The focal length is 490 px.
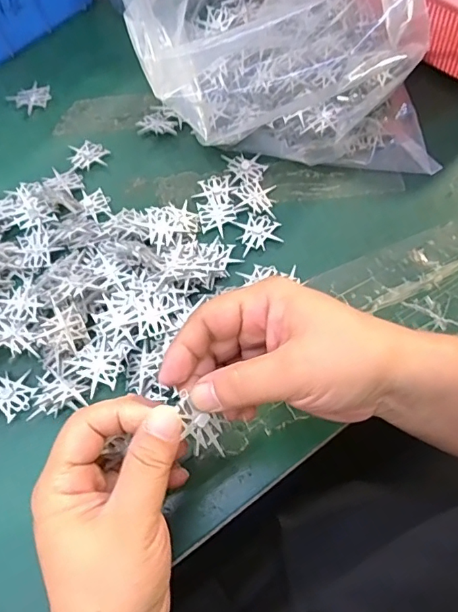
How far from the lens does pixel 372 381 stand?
0.735 ft

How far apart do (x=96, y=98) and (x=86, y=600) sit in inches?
16.11

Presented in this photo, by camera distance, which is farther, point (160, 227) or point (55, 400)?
point (160, 227)

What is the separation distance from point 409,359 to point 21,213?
0.306m

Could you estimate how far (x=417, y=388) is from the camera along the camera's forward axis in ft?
0.764

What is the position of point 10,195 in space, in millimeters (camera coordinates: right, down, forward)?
(-175, -89, 389)

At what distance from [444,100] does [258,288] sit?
0.311m

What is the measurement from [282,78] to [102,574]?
0.358 m

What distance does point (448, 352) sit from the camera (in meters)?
0.237

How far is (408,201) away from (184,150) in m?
0.191

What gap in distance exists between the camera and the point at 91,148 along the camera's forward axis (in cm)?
42.1

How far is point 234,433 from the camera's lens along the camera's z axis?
0.314 meters

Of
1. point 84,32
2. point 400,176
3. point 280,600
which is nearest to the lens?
point 280,600

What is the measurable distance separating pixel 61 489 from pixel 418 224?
0.312 meters

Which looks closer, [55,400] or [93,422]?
[93,422]

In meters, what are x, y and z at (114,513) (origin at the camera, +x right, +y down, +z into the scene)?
(-0.050, 0.090, 0.210)

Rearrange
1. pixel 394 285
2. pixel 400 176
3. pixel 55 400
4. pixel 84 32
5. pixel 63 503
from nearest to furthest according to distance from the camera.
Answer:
pixel 63 503
pixel 55 400
pixel 394 285
pixel 400 176
pixel 84 32

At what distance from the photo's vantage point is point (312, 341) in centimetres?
22.3

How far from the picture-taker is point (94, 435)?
23.2cm

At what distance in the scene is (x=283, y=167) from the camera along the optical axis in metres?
0.409

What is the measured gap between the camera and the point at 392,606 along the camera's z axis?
187 millimetres

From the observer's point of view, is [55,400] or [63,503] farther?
[55,400]

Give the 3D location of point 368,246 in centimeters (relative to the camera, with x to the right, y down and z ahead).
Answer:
(10.6, -4.5, 37.2)
